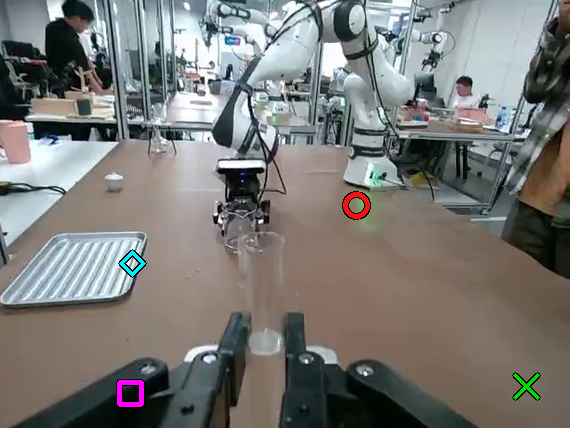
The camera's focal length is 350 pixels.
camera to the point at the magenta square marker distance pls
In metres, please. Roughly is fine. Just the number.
0.09
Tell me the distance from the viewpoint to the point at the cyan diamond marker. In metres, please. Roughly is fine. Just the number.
0.69
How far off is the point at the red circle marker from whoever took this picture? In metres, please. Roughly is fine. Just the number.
1.09
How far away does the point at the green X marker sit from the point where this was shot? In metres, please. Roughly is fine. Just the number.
0.48
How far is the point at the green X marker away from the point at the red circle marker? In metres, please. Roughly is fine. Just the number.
0.68
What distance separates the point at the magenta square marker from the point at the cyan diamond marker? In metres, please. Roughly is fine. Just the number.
0.65
